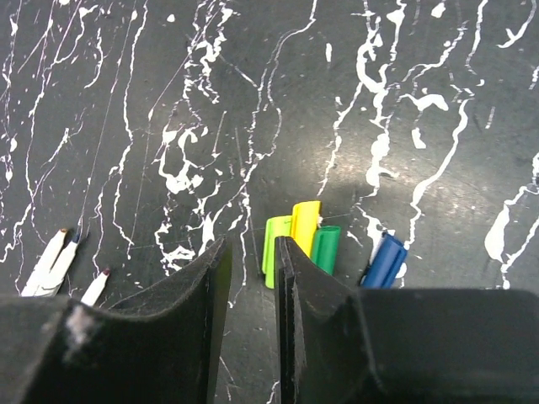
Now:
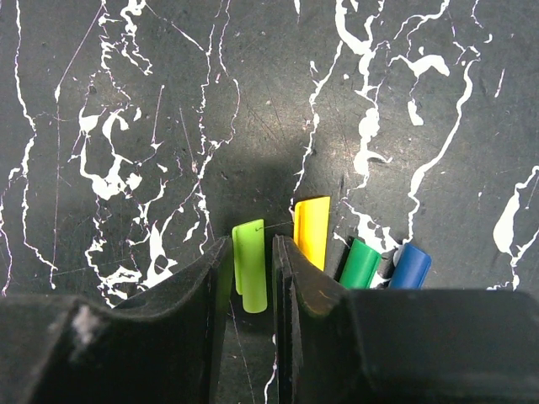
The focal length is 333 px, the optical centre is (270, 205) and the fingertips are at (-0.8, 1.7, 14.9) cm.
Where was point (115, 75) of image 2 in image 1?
[192, 103]
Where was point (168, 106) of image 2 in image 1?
[227, 126]
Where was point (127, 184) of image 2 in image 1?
[191, 183]
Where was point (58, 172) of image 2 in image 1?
[143, 171]
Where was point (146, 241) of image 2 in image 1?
[201, 227]
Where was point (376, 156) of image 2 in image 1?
[386, 171]
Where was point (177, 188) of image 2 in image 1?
[228, 187]
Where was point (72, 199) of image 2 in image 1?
[150, 192]
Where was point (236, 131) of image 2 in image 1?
[276, 147]
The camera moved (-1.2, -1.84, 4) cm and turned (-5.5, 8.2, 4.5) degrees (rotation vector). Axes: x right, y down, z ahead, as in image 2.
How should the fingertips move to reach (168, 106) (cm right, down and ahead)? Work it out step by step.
In image 1: (227, 126)
Lens distortion: small
With the camera's turn undone = (227, 126) rotated by (5.5, -8.2, -4.5) degrees = (168, 94)
Shift in y = 94 - 106 = -12 px
Pixels from centre = 94 - 205 = -111 px
Depth = (focal length * move down - pixels from centre * move ahead) / shift = (333 * (-1.84) - (-111) * 4) / (-12) = (-612.72 - (-444)) / (-12) = -168.72 / (-12) = 14.1 cm
Right of the camera = (x - centre x) * depth / focal length = (168 - 270) * 14.1 / 333 = -4.3 cm
Down from the camera = (y - centre y) * depth / focal length = (106 - 205) * 14.1 / 333 = -4.2 cm
Offset = (right, down, depth) - fingertips = (-4.3, -4.2, 14.1) - (-0.8, 1.7, 14.9) = (-3.5, -5.9, -0.8) cm
Between the fingers? no
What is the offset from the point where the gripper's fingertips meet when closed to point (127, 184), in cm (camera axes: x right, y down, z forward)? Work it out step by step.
In image 1: (191, 183)
Lens distortion: small
With the camera's turn undone = (191, 183) rotated by (5.5, -8.2, -4.5) degrees = (134, 157)
Shift in y = 157 - 184 = -27 px
Pixels from centre = 157 - 205 = -48 px
Depth = (focal length * move down - pixels from centre * move ahead) / shift = (333 * (-1.84) - (-48) * 4) / (-27) = (-612.72 - (-192)) / (-27) = -420.72 / (-27) = 15.6 cm
Right of the camera = (x - centre x) * depth / focal length = (127 - 270) * 15.6 / 333 = -6.7 cm
Down from the camera = (y - centre y) * depth / focal length = (184 - 205) * 15.6 / 333 = -1.0 cm
Offset = (right, down, depth) - fingertips = (-6.7, -1.0, 15.6) - (-0.8, 1.7, 14.9) = (-5.9, -2.7, 0.7) cm
Between the fingers? no
